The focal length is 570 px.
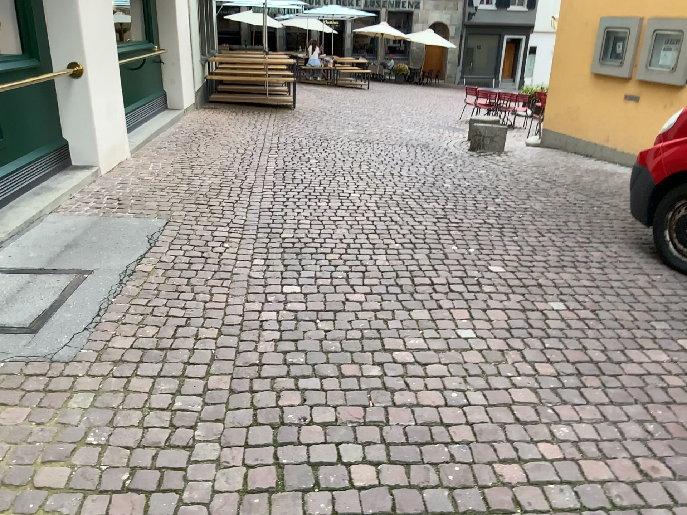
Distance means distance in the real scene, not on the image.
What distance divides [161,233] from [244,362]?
1.88 meters

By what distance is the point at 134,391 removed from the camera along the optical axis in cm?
241

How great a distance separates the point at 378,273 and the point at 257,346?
46.5 inches

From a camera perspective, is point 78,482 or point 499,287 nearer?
point 78,482

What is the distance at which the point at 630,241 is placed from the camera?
4.61m

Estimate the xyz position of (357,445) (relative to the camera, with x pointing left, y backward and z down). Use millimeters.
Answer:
(-73, -2184, 718)

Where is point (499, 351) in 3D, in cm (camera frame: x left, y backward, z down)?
(-82, -290, 48)

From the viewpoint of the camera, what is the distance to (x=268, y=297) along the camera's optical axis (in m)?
3.37

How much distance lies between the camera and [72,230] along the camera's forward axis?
13.4 feet

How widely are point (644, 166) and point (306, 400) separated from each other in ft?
10.7

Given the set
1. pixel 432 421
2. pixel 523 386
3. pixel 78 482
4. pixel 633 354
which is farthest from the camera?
pixel 633 354

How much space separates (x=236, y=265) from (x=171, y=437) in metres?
1.73

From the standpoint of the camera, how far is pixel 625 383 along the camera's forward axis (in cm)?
271

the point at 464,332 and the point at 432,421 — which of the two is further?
the point at 464,332

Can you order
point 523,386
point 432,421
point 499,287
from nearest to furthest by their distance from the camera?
point 432,421
point 523,386
point 499,287

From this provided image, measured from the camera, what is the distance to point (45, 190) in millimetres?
4746

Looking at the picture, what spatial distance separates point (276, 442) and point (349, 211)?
2.98 m

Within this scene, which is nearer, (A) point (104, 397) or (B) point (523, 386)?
(A) point (104, 397)

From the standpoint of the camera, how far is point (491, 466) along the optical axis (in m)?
2.12

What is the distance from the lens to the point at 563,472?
2115mm

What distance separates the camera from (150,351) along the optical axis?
2.72 meters

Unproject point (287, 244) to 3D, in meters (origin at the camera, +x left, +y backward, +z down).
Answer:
(0.37, -4.19, -0.10)

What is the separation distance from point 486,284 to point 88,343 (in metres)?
2.36
